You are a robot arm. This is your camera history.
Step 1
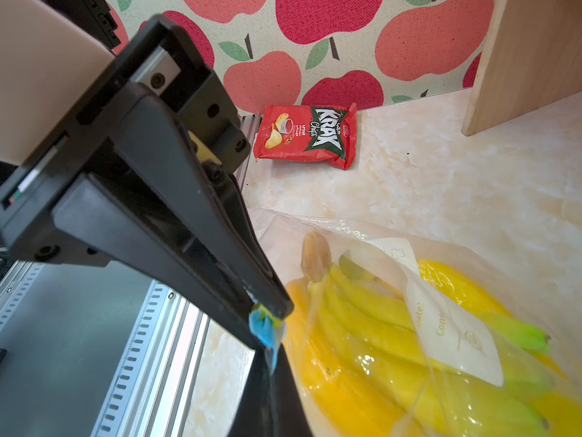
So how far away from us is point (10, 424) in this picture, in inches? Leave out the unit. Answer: 13.7
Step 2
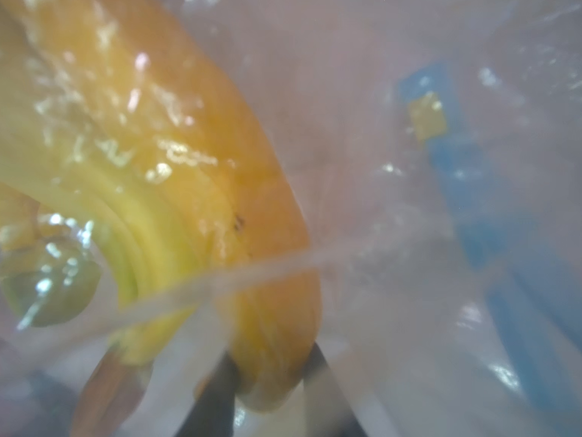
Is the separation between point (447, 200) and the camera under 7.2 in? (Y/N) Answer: Y
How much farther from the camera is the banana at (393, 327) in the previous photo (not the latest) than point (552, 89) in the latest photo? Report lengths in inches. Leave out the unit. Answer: 6.4
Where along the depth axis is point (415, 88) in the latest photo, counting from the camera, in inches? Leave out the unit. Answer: 3.7
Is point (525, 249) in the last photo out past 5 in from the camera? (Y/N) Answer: N
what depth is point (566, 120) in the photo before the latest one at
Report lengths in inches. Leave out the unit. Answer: 16.1
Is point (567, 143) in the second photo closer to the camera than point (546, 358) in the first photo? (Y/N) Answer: Y
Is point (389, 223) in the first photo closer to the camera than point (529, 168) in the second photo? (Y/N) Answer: N
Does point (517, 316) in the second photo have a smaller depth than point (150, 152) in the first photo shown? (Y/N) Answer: N
